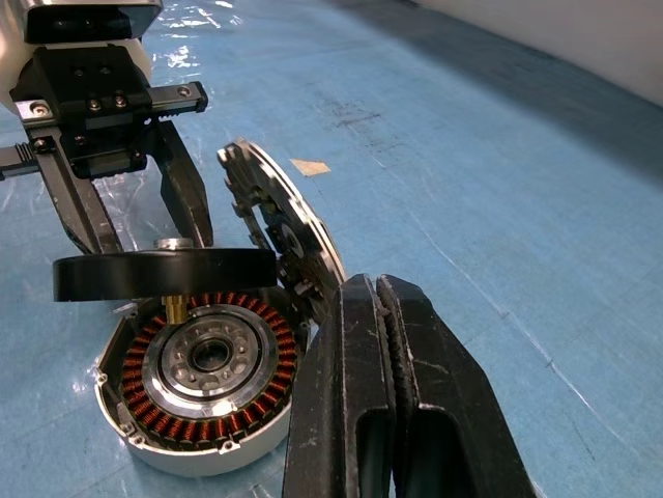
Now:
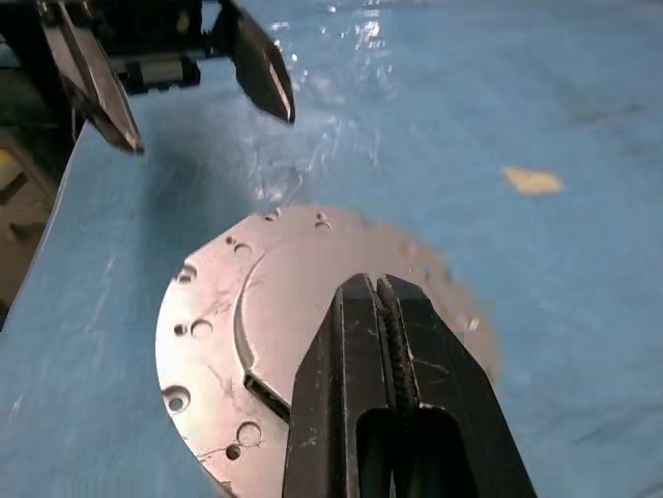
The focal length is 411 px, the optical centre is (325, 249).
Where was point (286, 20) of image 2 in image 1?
hidden
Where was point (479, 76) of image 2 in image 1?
[271, 93]
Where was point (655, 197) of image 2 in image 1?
[381, 170]
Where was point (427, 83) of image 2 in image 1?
[233, 99]
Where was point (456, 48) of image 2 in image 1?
[253, 70]
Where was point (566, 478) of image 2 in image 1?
hidden
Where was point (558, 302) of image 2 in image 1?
hidden
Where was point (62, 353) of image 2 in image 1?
out of view
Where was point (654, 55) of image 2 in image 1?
[384, 78]
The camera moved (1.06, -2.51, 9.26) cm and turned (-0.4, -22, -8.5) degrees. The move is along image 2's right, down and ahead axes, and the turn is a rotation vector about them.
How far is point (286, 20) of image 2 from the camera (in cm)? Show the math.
Same point in image 1: hidden, so can't triangulate
Estimated depth ≈ 44.4 cm
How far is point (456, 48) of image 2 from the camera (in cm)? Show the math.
Same point in image 1: (253, 70)
Lens distortion: small
Without the rotation = (253, 70) rotated by (0.4, 22, 8.5) degrees = (441, 66)
Shift in y = 66 - 48 = 18 px
Pixels from centre = 66 - 249 = -183 px
Depth = (focal length · move down - pixels from centre · move ahead) / shift = (411 · (-2.51) - (-183) · 9.26) / 18 = (-1031.61 - (-1694.58)) / 18 = 662.97 / 18 = 36.8 cm
